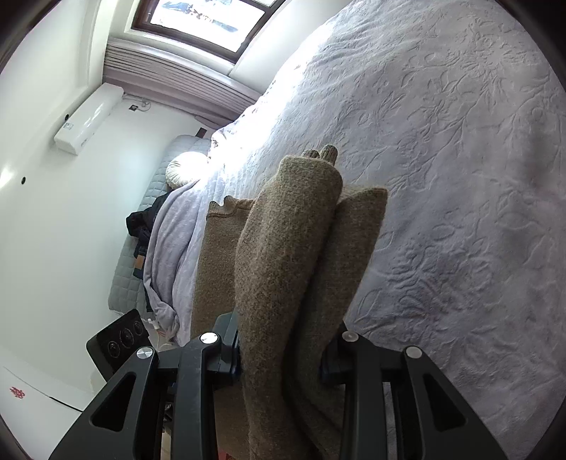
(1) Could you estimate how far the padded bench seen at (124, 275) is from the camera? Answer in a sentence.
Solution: The padded bench seen at (124, 275) has a depth from the camera of 118.6cm.
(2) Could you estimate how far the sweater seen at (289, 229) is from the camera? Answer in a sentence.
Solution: The sweater seen at (289, 229) has a depth from the camera of 8.2cm.
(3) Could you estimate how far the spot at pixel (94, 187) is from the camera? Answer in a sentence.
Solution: The spot at pixel (94, 187) has a depth from the camera of 140.1cm.
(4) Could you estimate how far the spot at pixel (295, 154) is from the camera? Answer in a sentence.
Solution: The spot at pixel (295, 154) has a depth from the camera of 49.2cm.
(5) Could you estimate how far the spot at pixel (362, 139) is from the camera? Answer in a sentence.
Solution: The spot at pixel (362, 139) has a depth from the camera of 29.6cm.
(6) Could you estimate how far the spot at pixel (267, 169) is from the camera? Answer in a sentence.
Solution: The spot at pixel (267, 169) has a depth from the camera of 62.7cm.
